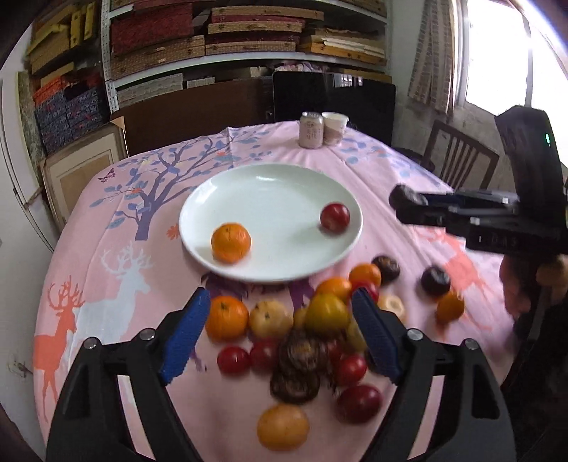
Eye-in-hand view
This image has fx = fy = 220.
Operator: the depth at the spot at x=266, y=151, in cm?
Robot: The spot at x=266, y=151 sits about 52.4 centimeters away.
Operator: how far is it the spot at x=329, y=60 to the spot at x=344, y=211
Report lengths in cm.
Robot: Estimated: 139.8 centimeters.
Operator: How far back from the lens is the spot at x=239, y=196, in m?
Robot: I'd say 0.362 meters.
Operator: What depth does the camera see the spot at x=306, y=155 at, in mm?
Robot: Somewhere near 514 millimeters.
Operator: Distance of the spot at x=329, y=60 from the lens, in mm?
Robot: Estimated at 1084 millimeters.
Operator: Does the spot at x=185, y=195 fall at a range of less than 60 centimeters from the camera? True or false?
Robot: true
